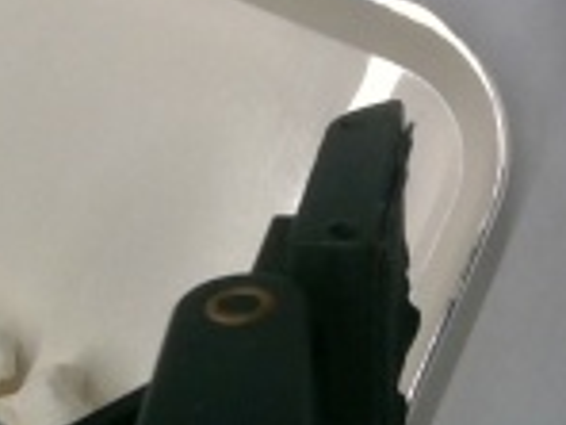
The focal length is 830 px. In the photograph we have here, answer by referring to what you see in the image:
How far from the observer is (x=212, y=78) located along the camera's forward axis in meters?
0.18

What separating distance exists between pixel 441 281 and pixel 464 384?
2.2cm

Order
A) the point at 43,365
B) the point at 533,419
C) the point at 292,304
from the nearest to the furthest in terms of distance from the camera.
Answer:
the point at 292,304
the point at 533,419
the point at 43,365

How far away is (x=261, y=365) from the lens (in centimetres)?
6.7

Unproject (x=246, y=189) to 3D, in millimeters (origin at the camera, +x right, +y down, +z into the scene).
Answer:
(-7, -5, 179)

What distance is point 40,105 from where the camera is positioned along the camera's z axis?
19.2cm

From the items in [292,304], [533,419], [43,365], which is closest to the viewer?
[292,304]

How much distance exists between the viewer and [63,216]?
188 millimetres

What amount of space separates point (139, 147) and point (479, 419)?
91 millimetres

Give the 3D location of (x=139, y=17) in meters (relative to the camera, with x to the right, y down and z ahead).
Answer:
(-0.031, -0.043, 0.188)

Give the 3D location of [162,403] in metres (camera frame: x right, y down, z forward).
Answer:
(-0.008, 0.014, 0.065)

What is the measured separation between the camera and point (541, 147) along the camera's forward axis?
16.7 cm

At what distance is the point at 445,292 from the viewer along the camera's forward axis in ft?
0.52

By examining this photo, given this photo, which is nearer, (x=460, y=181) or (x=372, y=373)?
(x=372, y=373)

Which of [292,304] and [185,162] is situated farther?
[185,162]

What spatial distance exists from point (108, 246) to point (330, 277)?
115mm

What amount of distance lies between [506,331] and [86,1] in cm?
11.6

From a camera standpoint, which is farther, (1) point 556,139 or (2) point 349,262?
(1) point 556,139

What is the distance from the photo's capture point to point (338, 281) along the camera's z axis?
3.05 inches

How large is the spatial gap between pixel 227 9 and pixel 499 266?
8.1 cm

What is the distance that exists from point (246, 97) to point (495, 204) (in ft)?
0.20

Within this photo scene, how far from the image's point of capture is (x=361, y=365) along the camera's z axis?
0.260ft

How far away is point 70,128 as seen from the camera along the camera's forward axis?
0.622 ft
